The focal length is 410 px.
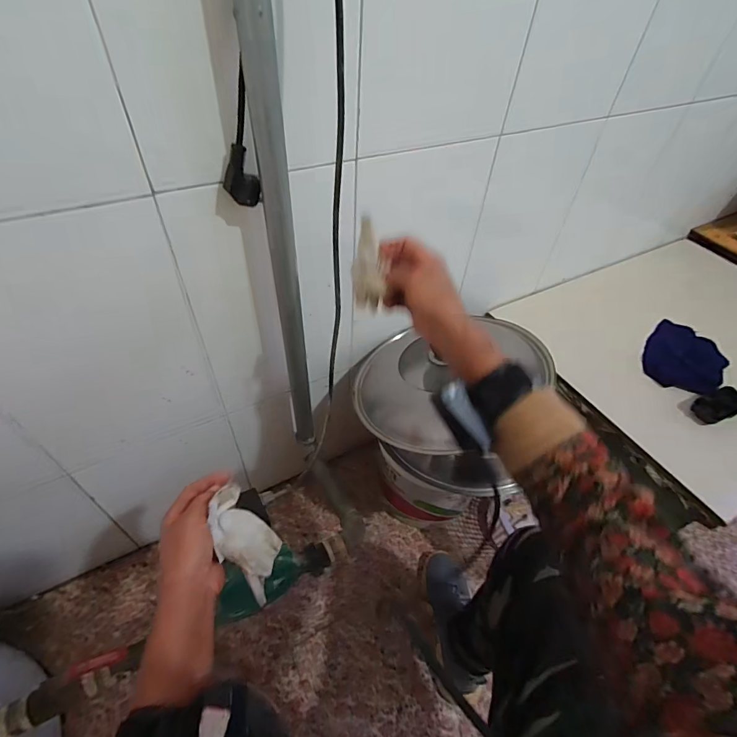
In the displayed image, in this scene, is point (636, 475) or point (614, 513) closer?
point (614, 513)

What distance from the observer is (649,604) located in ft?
0.783

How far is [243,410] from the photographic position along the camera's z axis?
2.495ft

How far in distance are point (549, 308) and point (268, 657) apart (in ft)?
3.536

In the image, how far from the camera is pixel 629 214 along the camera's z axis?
100.3 centimetres

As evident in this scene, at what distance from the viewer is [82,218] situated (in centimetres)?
44.0

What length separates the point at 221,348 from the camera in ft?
2.043

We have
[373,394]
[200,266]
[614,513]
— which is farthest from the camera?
[373,394]

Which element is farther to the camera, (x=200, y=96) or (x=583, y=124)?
(x=583, y=124)

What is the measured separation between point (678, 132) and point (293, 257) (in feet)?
2.972

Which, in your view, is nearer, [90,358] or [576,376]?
[90,358]

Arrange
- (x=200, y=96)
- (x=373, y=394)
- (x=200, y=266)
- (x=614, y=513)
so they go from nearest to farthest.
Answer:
(x=614, y=513) < (x=200, y=96) < (x=200, y=266) < (x=373, y=394)

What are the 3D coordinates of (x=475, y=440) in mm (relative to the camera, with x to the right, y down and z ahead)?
(98, 65, 379)

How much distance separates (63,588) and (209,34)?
38.13 inches

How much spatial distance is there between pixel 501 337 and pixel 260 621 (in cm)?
70.3

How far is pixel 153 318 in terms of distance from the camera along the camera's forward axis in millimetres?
549

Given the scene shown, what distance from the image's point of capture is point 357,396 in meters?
0.714

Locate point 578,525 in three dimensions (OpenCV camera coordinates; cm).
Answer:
(16.3, 12.2, 32.3)

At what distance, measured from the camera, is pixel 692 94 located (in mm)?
795

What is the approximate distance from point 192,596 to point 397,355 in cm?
46.1

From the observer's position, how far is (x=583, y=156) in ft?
2.641

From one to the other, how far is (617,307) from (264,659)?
1213mm

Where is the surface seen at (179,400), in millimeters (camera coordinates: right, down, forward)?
(-308, 52, 678)
